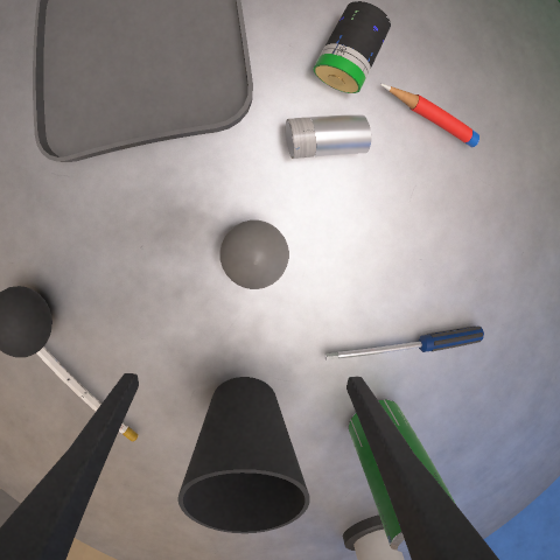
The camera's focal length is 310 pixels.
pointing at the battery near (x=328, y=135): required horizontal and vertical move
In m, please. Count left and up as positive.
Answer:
-0.050, +0.098
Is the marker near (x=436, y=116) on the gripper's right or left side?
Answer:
right
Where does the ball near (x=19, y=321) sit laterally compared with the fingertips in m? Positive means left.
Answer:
+0.159
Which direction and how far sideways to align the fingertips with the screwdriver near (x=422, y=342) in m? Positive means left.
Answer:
-0.147
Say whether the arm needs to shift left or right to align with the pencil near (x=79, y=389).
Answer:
left
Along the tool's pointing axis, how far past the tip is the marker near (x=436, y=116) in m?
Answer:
0.109
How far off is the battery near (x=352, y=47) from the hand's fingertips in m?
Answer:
0.191
